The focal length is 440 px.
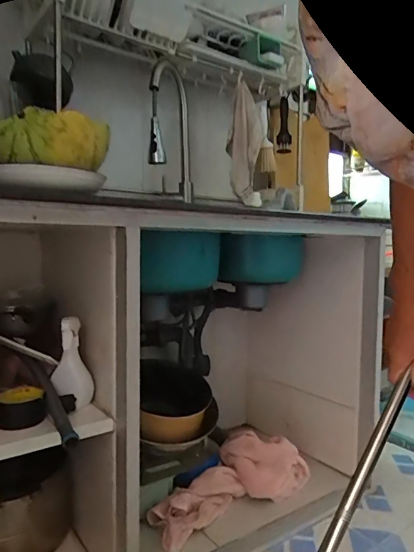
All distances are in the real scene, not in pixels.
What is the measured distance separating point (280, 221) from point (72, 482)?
2.487 ft

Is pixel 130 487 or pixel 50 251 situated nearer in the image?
pixel 130 487

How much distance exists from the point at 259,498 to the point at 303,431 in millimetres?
339

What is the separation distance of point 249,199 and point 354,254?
503 mm

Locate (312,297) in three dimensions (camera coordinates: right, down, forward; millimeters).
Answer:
(393, 81, 1646)

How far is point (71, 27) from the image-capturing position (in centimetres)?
106.7

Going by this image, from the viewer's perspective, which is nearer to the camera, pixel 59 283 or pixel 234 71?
pixel 59 283

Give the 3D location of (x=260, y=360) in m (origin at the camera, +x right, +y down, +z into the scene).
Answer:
(0.198, 0.311, 1.620)

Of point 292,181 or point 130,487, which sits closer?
point 130,487

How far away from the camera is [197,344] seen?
1381 mm

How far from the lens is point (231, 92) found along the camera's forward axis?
1.432m

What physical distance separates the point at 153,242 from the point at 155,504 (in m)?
0.654

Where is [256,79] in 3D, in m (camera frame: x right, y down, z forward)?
(0.163, -0.652, 1.458)

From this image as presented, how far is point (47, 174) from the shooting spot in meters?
0.685

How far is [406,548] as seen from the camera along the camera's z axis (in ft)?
3.320

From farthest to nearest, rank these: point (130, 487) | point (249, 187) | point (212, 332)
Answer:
point (212, 332) → point (249, 187) → point (130, 487)

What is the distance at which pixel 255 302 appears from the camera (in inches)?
51.85

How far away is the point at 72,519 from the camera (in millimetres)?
995

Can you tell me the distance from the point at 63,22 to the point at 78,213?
0.583 metres

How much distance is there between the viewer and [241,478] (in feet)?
3.953

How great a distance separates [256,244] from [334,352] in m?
0.613

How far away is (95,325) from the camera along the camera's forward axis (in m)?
0.981

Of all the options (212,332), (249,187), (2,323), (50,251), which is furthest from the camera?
(212,332)
